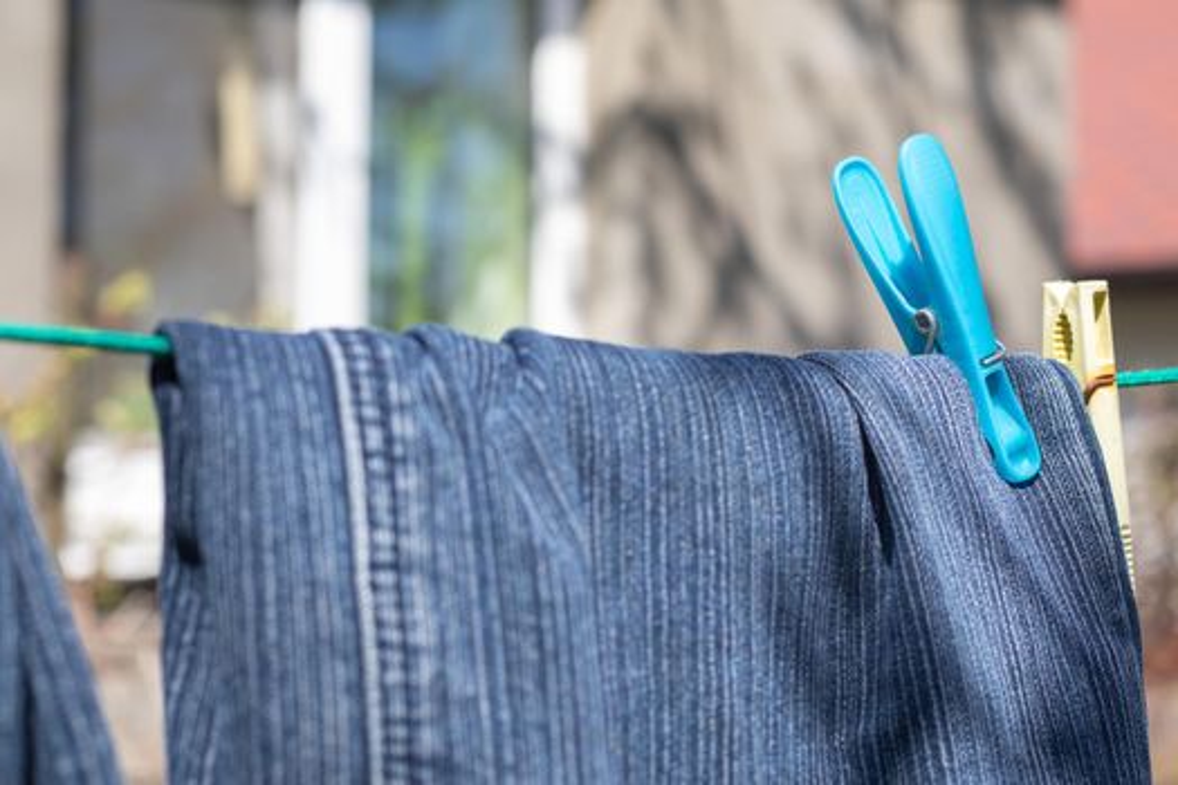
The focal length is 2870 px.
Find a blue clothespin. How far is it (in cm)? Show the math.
Position in the image: (936, 288)
Endpoints: (860, 158), (1026, 481)
Size in pixels = sqrt((1026 - 860)**2 + (481 - 158)**2) = 363 px
Actual size ~ 7.8 cm
Depth = focal length * actual size / size in pixels = 2870 * 7.8 / 363 = 61.7 cm
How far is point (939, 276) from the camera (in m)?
0.61
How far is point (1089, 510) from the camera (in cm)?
60.9
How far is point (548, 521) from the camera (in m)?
0.53
